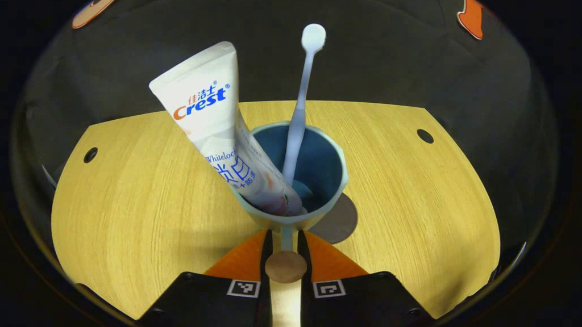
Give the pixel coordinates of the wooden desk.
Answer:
(144, 202)

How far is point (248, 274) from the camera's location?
0.08 metres

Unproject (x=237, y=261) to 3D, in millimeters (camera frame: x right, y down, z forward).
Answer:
(-30, 66, 88)

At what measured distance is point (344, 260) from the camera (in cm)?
9.2

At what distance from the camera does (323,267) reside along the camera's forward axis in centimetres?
8.5

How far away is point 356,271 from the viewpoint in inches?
3.13

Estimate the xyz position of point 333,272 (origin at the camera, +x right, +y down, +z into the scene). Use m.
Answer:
(0.024, 0.067, 0.079)

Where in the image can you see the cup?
(309, 174)

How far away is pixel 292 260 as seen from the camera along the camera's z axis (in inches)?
3.71

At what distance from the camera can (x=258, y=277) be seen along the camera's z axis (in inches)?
2.94

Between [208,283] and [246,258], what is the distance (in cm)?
3.4

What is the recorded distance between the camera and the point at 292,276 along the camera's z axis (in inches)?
3.36

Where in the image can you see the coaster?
(337, 222)

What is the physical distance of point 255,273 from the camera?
7.8 cm
